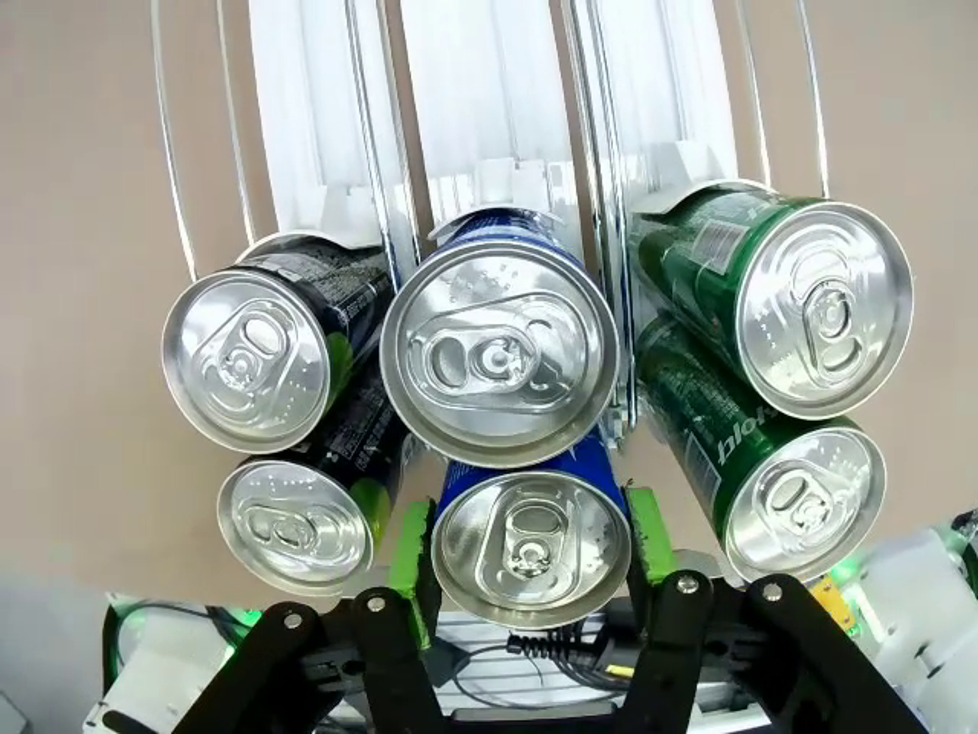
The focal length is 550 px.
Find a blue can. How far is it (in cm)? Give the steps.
Pixel: (531, 543)
Edges: (433, 559), (626, 518)
Size in pixels = √((626 - 433)² + (559 - 518)²) = 197 px
Real size ≈ 4.7 cm
Depth = focal length × real size / size in pixels = 550 × 4.7 / 197 = 13.1 cm
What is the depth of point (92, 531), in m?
0.329
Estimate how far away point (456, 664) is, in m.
0.527
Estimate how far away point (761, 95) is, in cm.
21.5
